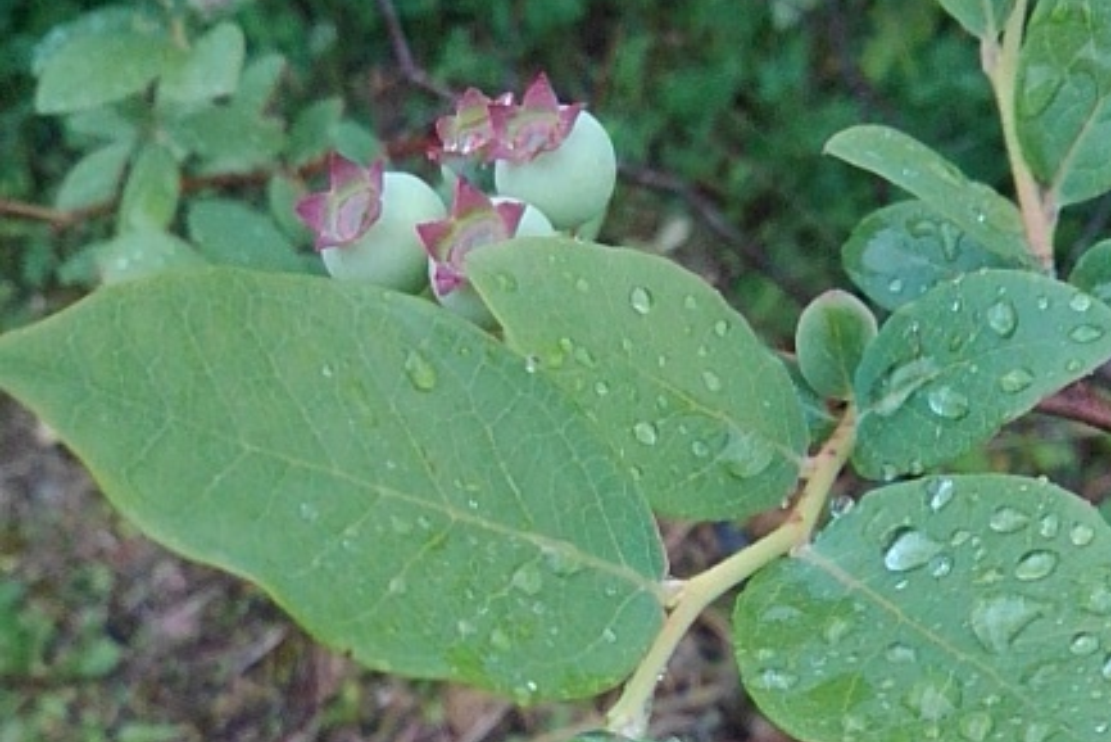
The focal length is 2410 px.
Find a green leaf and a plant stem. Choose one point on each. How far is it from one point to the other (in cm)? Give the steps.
Green leaf: at (960, 640), depth ≈ 14.9 cm
Plant stem: at (732, 578), depth ≈ 16.7 cm
Offset across the image ≈ 1.4 cm
Depth offset = 16.7 − 14.9 = 1.8 cm
Straight-line distance = √(offset across the image² + depth offset²) = √(1.4² + 1.8²) = 2.3 cm
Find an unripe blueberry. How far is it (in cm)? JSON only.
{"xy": [565, 175], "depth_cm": 17.8}
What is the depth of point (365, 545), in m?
0.147
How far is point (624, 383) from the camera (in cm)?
16.0
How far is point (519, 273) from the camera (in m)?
0.156
